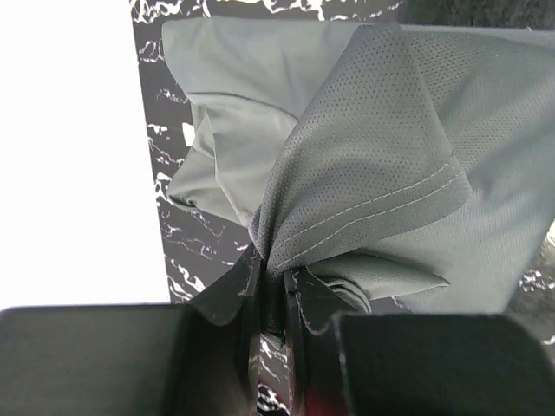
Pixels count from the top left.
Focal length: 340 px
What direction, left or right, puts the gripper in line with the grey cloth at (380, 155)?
right
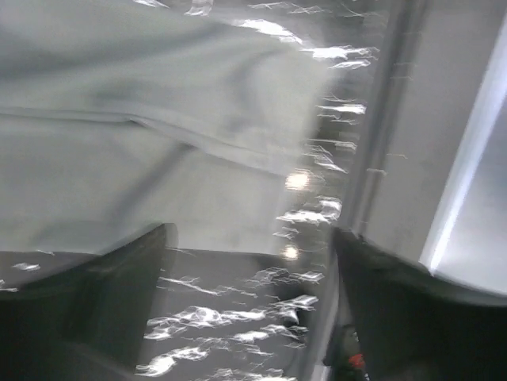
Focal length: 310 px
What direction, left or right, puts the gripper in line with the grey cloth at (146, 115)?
left
